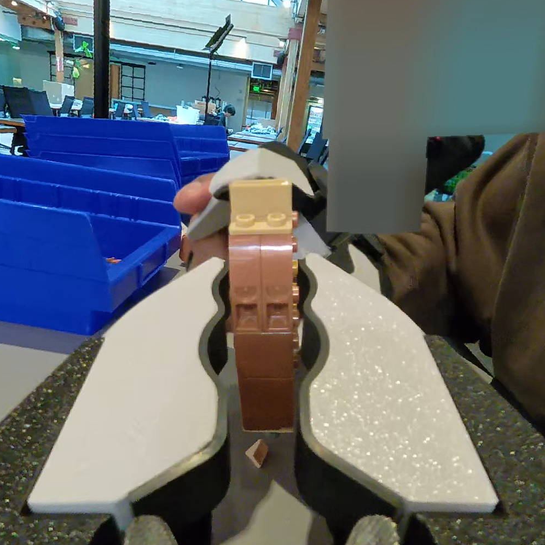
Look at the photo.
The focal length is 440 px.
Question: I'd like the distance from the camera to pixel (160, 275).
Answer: Pixel (160, 275) lies at roughly 0.498 m from the camera.

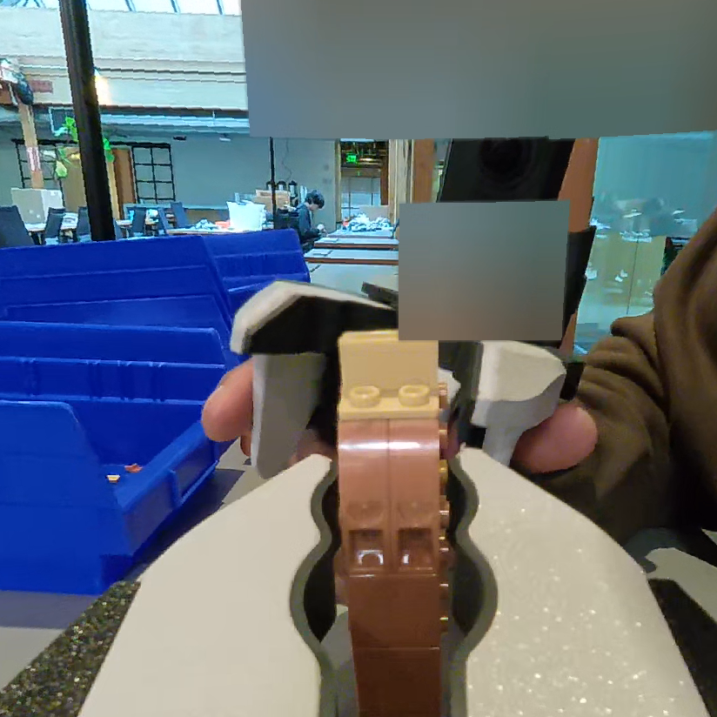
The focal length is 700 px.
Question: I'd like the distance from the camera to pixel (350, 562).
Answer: Pixel (350, 562) lies at roughly 0.110 m from the camera.

